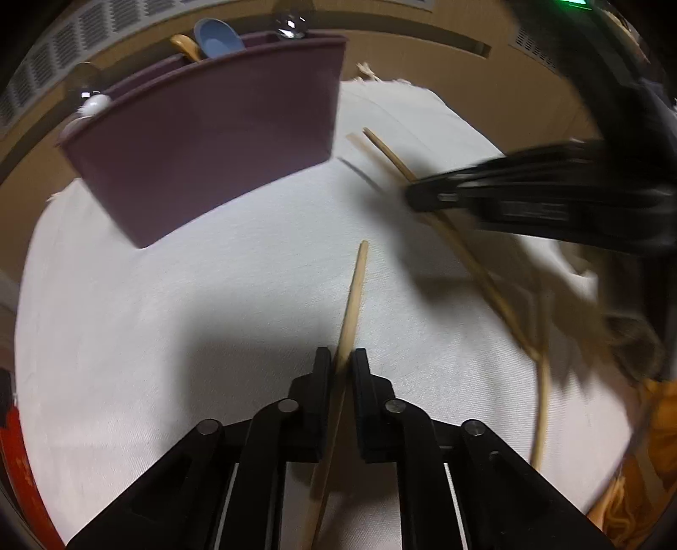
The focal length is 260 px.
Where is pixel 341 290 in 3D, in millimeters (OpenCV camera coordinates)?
(1, 2, 145)

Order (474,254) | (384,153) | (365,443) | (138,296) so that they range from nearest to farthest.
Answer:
(365,443)
(138,296)
(474,254)
(384,153)

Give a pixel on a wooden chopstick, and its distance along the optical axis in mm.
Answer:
(354, 291), 144 mm

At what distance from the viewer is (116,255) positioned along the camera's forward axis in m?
0.141

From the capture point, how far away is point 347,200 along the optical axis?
0.176m

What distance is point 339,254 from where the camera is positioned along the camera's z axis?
0.155 m

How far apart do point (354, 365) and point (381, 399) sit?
2.4 centimetres

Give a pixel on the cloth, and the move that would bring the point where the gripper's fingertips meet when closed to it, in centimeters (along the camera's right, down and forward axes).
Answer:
(169, 321), offset (-9.9, -1.5, -0.4)

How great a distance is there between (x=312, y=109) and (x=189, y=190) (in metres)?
0.096

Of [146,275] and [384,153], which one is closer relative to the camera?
[146,275]

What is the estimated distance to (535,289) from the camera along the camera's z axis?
0.512ft

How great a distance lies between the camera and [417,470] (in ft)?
0.157

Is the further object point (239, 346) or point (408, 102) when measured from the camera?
point (408, 102)

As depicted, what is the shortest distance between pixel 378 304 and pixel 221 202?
0.419 ft

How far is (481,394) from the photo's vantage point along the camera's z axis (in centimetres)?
12.3

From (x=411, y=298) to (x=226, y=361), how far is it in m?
0.107

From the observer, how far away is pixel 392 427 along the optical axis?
0.227 ft

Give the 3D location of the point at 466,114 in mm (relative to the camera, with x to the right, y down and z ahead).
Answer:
(245, -332, 374)

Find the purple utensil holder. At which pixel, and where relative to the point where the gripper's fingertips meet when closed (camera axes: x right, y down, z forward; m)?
(203,148), offset (-0.079, -0.115, -0.010)

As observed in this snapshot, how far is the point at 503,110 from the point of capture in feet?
1.244
